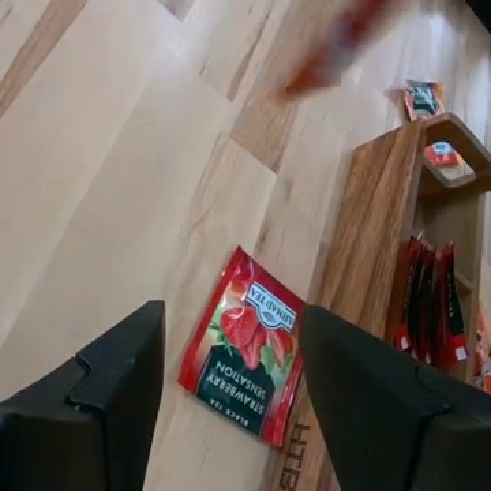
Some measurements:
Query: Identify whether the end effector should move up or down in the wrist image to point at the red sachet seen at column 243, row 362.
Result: Down.
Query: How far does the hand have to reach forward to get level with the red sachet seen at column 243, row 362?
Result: 8.4 cm.
